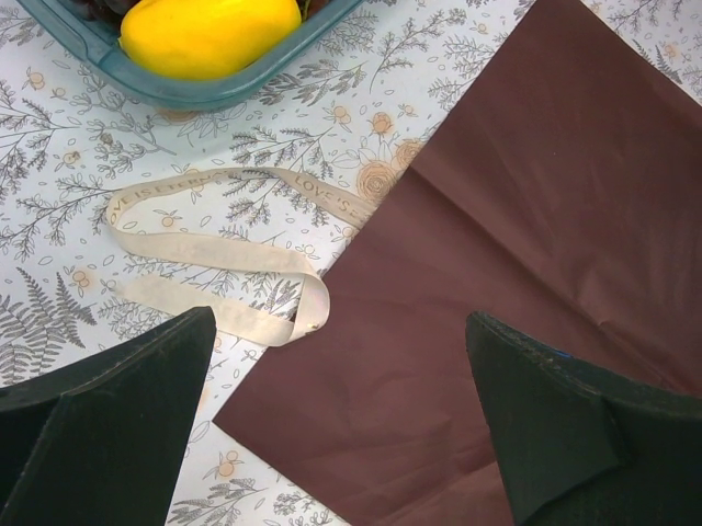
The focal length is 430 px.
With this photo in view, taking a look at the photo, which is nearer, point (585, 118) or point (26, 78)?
point (26, 78)

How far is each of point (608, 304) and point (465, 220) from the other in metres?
0.164

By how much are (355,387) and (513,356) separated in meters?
0.266

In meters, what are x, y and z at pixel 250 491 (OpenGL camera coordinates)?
(-0.073, -0.178, -0.339)

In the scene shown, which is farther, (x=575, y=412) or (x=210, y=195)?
(x=210, y=195)

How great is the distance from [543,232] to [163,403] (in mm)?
383

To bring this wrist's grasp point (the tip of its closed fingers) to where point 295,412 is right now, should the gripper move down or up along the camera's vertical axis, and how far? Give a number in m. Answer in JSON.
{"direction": "down", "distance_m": 0.101}

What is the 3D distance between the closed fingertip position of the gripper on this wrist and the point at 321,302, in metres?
0.201

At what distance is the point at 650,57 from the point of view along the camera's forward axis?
44.4cm

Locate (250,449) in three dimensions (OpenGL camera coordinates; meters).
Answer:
(-0.073, -0.146, -0.341)

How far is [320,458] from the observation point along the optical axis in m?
0.350

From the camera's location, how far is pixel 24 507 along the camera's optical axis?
65mm

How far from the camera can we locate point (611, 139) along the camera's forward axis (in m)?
0.426

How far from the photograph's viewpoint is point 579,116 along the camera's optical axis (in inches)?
16.60

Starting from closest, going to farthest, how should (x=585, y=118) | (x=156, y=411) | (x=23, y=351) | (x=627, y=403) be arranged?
(x=627, y=403), (x=156, y=411), (x=23, y=351), (x=585, y=118)

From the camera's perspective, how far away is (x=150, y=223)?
343 millimetres

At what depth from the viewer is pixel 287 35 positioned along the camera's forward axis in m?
0.294

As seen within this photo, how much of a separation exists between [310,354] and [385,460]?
110 millimetres

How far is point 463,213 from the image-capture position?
0.391 metres

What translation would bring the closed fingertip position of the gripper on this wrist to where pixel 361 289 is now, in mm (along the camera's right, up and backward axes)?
(18, -1, -219)

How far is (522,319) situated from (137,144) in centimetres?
36.6

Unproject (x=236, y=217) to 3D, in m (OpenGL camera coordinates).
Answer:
(-0.087, 0.041, -0.355)

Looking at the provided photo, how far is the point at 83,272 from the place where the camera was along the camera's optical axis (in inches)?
13.04

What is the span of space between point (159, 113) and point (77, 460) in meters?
0.338

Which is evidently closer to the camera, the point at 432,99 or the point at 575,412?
the point at 575,412

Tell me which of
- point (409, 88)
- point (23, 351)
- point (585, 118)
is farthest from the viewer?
point (585, 118)

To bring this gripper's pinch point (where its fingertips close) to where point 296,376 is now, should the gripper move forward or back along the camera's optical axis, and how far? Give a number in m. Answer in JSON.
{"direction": "forward", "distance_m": 0.203}
